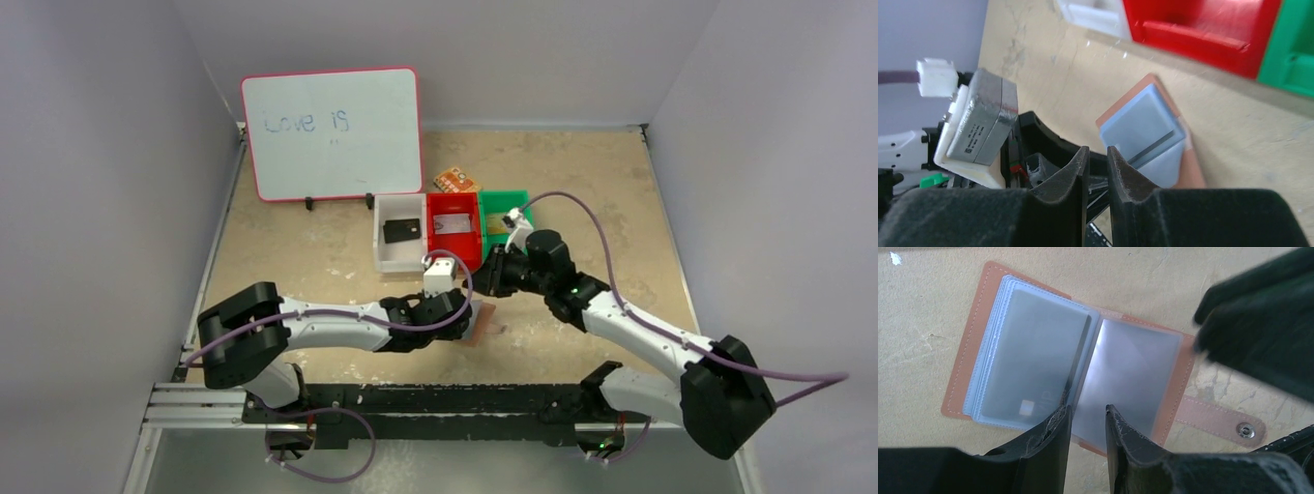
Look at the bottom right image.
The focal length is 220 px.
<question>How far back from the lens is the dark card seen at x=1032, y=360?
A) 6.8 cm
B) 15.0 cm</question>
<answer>B</answer>
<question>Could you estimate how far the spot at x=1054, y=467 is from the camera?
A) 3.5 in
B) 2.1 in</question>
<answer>A</answer>
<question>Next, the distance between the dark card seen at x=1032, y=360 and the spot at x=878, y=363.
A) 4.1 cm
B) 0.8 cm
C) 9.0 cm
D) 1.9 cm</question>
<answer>C</answer>
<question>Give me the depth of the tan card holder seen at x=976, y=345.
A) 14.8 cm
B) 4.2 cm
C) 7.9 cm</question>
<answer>A</answer>
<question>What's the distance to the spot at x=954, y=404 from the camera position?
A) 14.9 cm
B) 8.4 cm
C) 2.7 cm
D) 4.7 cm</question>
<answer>A</answer>
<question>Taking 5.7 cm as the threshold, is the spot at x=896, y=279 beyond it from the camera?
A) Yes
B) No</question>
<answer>A</answer>
